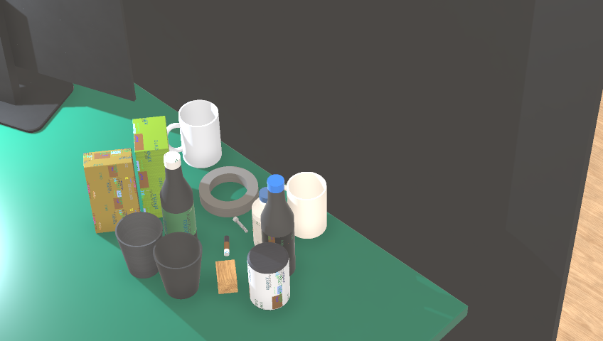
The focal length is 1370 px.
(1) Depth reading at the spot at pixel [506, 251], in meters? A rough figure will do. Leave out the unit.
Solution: 2.9
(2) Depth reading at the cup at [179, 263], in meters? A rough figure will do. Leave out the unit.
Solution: 2.5
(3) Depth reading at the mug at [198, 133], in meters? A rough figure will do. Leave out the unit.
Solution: 2.7
